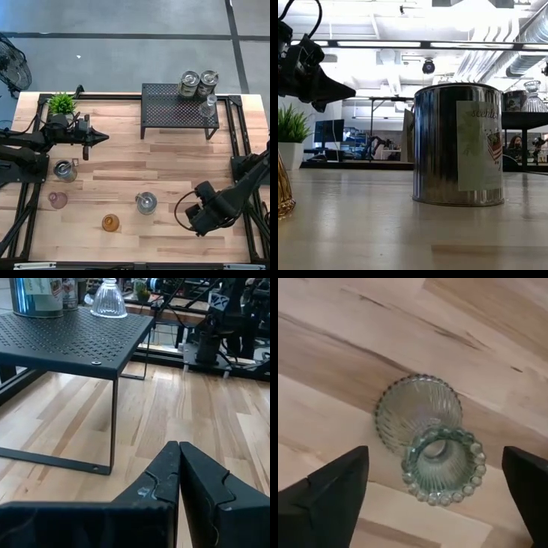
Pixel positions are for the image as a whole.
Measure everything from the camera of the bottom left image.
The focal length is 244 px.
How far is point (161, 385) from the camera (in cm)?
55.4
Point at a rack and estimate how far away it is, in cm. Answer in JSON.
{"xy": [43, 334], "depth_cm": 30.4}
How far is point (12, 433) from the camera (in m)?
0.344
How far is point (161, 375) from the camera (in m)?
0.604
